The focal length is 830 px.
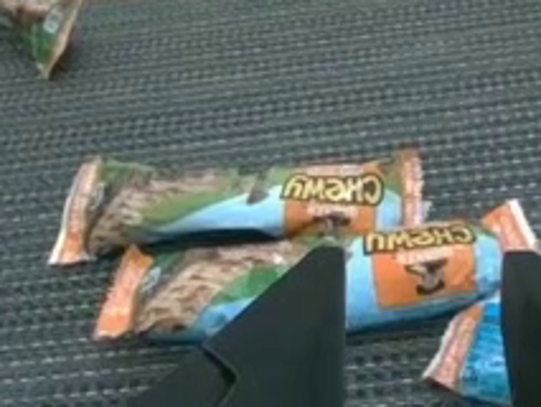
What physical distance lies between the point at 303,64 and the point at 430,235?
16.0 cm

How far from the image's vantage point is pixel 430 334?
251 mm

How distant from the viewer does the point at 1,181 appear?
359 millimetres

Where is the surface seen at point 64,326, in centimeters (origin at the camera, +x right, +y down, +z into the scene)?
(-6.7, 4.0, 28.6)

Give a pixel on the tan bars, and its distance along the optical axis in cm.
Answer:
[247,202], 28.3 cm

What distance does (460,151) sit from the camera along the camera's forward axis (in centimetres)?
31.7

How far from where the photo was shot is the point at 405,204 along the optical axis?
0.278 meters

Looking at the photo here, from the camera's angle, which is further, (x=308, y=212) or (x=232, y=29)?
(x=232, y=29)

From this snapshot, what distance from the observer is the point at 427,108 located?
1.124ft

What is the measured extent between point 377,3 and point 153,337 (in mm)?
239

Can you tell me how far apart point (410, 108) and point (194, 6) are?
0.167 metres

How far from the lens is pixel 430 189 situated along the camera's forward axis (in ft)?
0.996

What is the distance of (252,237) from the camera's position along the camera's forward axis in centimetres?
28.7

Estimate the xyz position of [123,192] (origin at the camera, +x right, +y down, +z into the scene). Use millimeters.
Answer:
(-51, -5, 301)

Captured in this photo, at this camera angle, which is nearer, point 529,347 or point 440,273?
point 529,347

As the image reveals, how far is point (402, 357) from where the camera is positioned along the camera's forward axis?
0.248 meters

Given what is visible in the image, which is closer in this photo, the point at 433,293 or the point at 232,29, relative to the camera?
the point at 433,293

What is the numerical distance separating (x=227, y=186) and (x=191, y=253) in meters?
0.032
